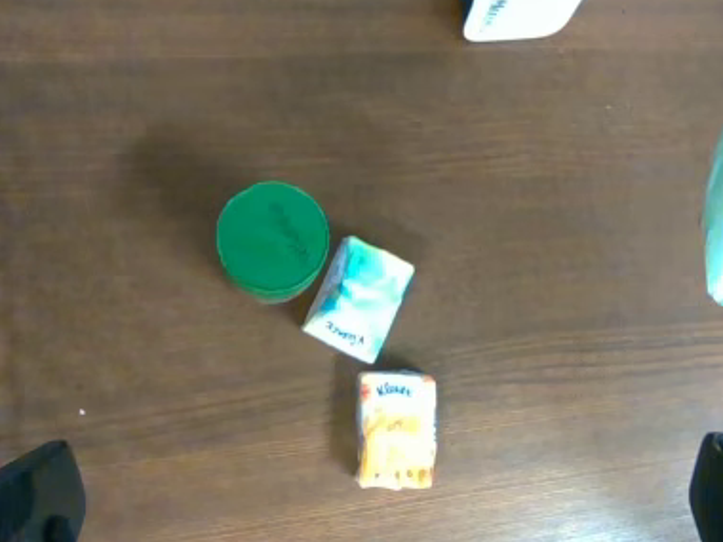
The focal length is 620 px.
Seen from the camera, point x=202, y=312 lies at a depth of 0.433 meters.
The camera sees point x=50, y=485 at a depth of 0.090 meters.
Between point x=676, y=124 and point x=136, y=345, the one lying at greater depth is point x=676, y=124.
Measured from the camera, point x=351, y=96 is 0.471 meters away.
